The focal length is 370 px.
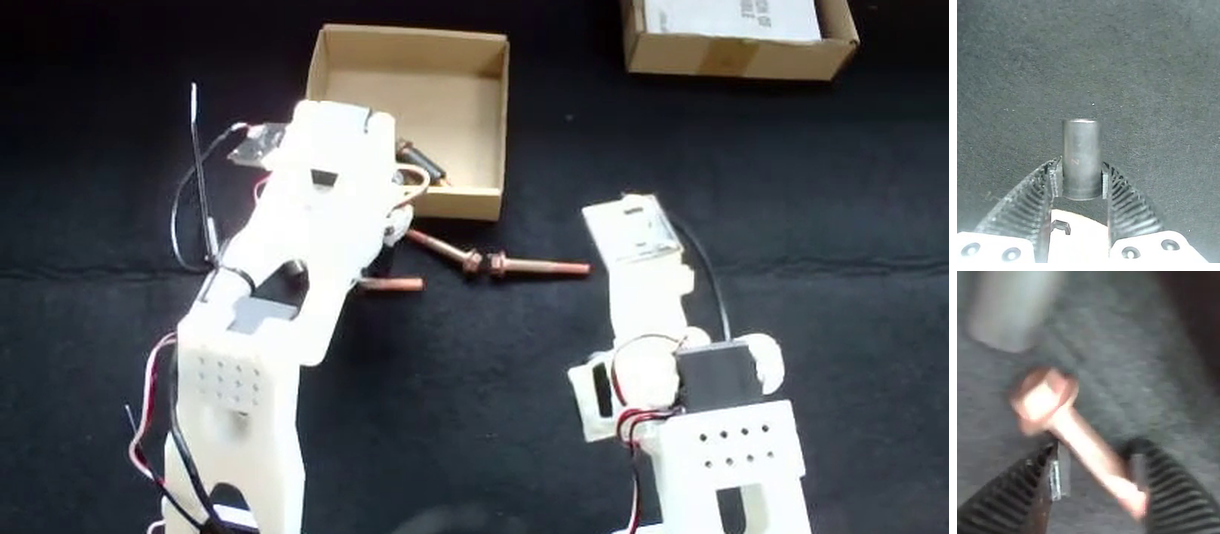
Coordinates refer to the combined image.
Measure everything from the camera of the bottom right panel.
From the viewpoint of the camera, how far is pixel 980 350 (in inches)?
4.26

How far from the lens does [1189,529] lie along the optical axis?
87mm

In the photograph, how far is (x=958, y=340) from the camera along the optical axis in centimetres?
10.9

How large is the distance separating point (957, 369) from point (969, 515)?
45 millimetres

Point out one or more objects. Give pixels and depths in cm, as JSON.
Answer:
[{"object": "copper bolt", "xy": [1062, 417], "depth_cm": 11.1}]

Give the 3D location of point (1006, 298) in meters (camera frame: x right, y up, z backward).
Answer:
(-0.020, 0.025, -0.093)

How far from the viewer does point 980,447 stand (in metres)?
0.13

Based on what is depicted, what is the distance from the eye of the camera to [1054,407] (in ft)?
0.36

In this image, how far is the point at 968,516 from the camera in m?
0.09

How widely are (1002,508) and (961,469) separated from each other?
0.05 meters

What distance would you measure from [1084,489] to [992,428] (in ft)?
0.12

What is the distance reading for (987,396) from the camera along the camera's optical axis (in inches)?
4.60

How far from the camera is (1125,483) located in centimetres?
11.4

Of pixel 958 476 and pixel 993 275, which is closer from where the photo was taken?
pixel 993 275

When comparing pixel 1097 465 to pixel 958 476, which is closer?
pixel 1097 465

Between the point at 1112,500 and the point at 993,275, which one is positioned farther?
the point at 1112,500

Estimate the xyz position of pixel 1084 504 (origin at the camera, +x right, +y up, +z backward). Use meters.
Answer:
(-0.001, -0.035, -0.129)
